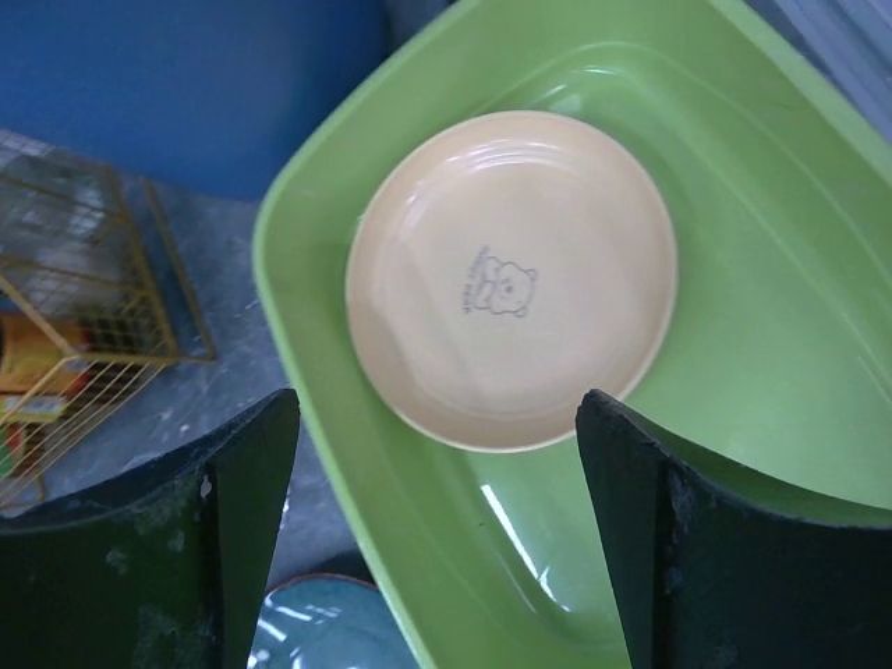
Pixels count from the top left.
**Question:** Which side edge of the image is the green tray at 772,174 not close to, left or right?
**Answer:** left

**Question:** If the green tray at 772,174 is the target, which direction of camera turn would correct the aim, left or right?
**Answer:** right

